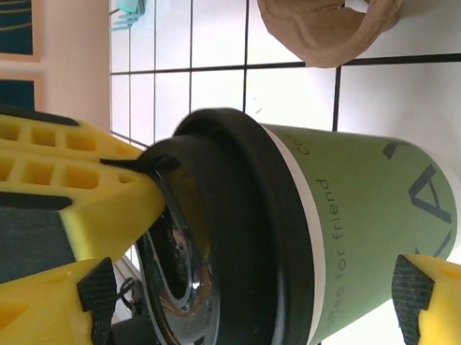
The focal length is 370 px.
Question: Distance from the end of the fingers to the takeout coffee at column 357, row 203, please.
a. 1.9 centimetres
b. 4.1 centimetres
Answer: b. 4.1 centimetres

